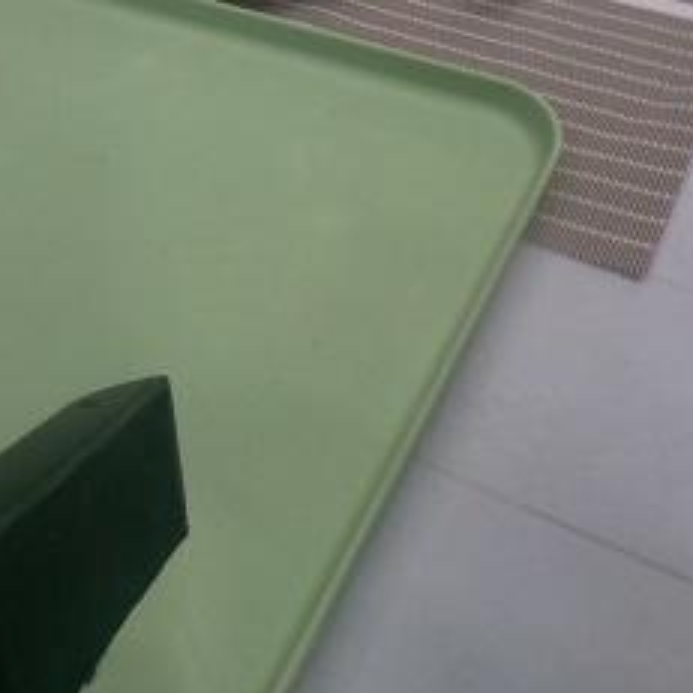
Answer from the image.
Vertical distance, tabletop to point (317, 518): 0.0 cm
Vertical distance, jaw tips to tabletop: 7.9 cm
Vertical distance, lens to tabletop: 18.1 cm
